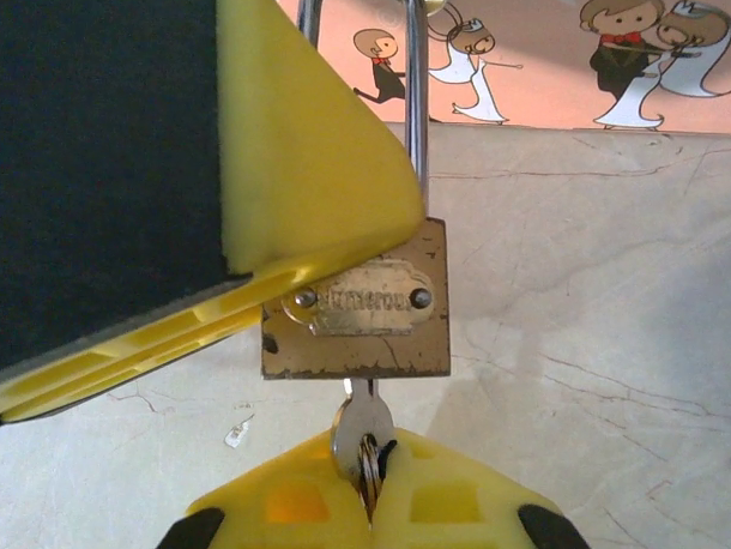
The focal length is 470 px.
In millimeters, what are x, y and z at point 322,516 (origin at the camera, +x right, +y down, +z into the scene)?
(-6, 35, 67)

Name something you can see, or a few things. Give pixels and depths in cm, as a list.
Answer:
- small key (362, 433): 7.9 cm
- brass padlock (356, 319): 6.8 cm

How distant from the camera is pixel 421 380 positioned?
11.7 centimetres

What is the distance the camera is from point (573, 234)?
11.4 cm

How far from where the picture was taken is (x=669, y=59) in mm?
92

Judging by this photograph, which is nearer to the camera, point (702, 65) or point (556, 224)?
point (702, 65)

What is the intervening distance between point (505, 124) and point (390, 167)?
79 millimetres

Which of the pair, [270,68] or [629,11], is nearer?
[270,68]

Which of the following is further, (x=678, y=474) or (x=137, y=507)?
(x=137, y=507)

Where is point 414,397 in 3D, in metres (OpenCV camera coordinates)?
(0.012, 0.030, 0.116)

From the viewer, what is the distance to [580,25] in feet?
0.30

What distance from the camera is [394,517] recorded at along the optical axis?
0.06 metres

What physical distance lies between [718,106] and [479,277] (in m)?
0.06

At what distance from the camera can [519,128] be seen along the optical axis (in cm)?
13.3

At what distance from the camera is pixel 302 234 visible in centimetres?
5.0

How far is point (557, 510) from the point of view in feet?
0.20

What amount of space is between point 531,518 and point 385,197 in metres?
0.05

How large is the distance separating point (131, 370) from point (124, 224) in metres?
0.04
